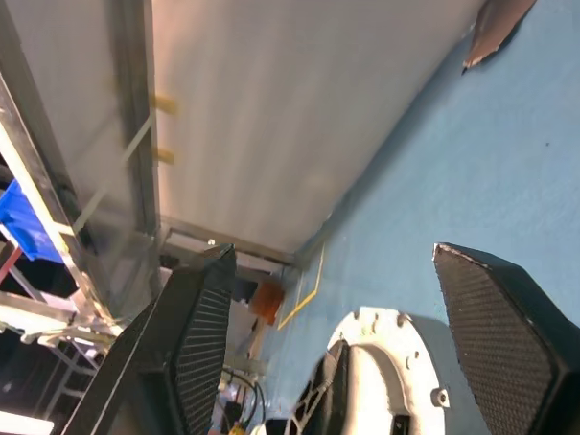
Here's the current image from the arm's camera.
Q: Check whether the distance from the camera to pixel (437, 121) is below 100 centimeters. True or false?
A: true
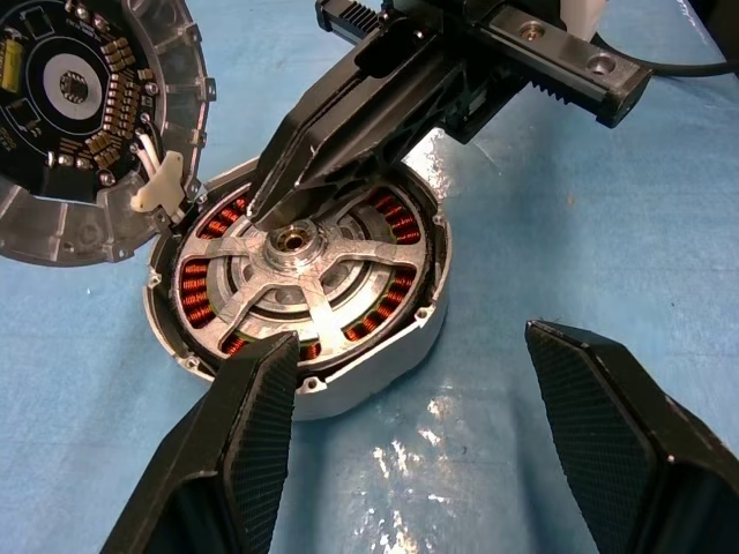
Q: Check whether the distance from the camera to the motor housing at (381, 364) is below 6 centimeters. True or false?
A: false
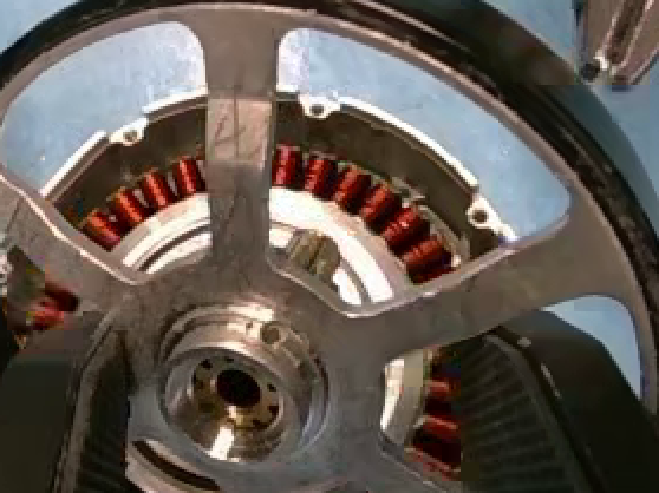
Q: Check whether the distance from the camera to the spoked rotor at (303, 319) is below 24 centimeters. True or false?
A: true
